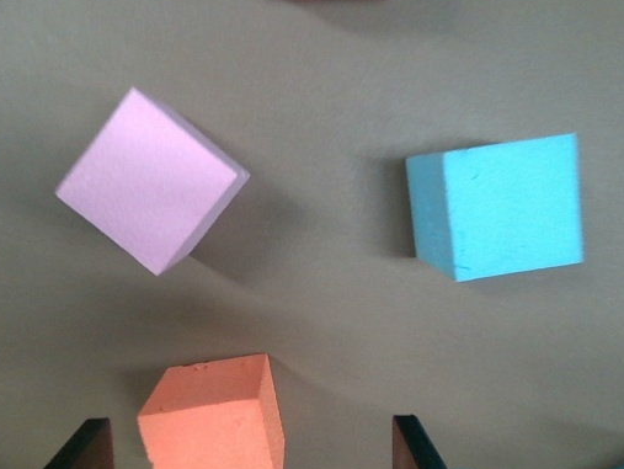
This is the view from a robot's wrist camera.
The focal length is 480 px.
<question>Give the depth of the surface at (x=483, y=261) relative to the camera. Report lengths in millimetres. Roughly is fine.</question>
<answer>219 mm</answer>
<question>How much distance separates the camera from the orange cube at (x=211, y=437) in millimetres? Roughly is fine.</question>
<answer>222 mm</answer>
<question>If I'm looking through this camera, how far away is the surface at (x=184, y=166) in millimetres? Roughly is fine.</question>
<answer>205 mm</answer>
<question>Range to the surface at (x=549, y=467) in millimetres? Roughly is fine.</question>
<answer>297 mm</answer>
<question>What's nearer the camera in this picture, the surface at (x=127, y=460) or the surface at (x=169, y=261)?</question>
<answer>the surface at (x=169, y=261)</answer>
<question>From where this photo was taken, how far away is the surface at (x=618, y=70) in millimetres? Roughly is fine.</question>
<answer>270 mm</answer>
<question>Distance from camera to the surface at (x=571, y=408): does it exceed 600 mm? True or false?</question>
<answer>false</answer>
